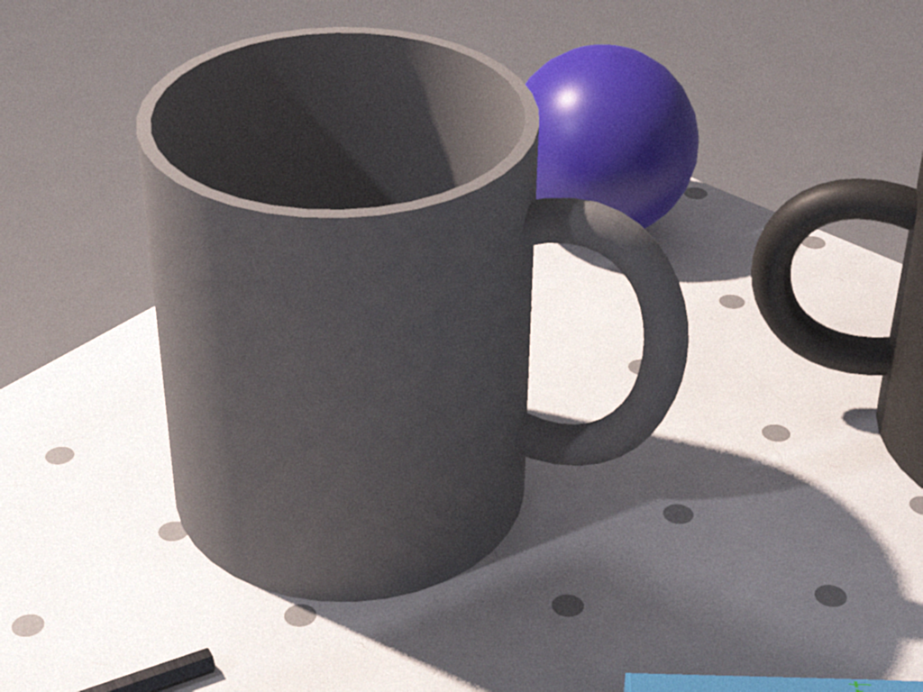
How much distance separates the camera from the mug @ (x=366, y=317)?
37 centimetres
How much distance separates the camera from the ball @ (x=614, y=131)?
50 centimetres
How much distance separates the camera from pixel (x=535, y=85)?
52 centimetres
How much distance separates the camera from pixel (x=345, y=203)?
45 centimetres
